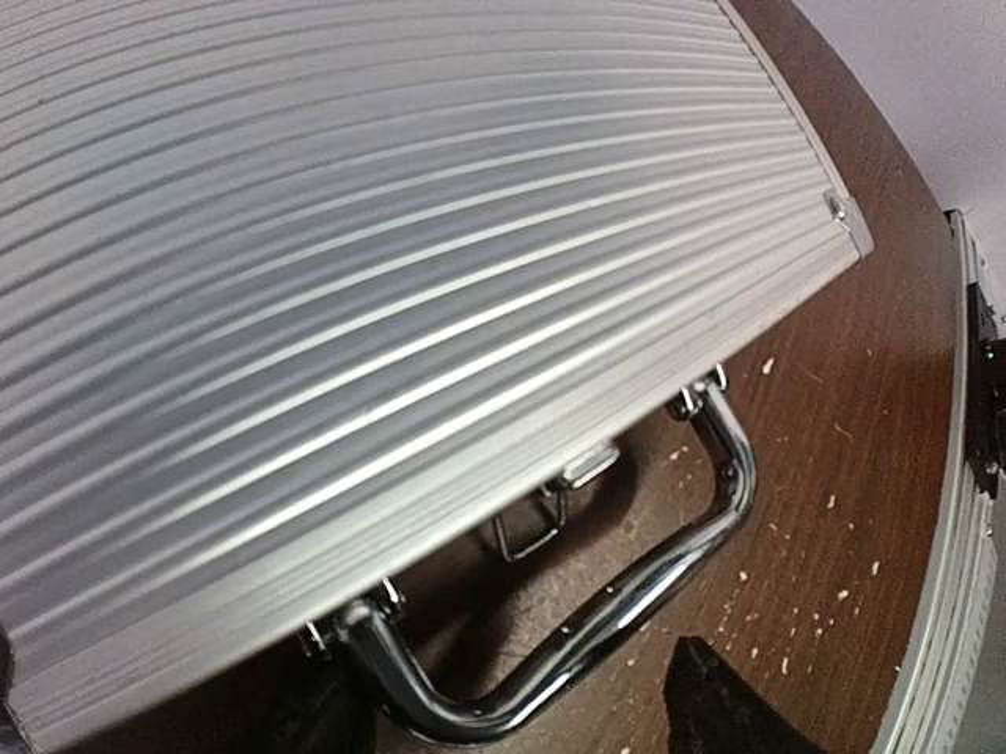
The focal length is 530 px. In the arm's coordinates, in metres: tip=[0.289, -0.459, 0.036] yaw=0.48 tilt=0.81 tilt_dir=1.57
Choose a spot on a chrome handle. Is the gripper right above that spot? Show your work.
Chrome handle: at (634, 596)
Going straight down, the gripper lands at: (522, 666)
Error right in the image ≈ 0.026 m
Error up in the image ≈ 0.013 m
Image right, in the arm's axes = (cos(yaw), sin(yaw)) = (cos(0.48), sin(0.48)) = (0.887, 0.462)
Image up, in the arm's axes = (-sin(yaw), cos(yaw)) = (-0.462, 0.887)
Move = error right × image right + error up × image up = 0.026 × (0.887, 0.462) + 0.013 × (-0.462, 0.887) = (0.017, 0.024) m
Target = tip + move = (0.289, -0.459) + (0.017, 0.024) = (0.306, -0.435) m
Distance to move = √(0.017² + 0.024²) = 0.029 m
Lined up (within 0.02 m)? 0.029 ≥ 0.02, so no
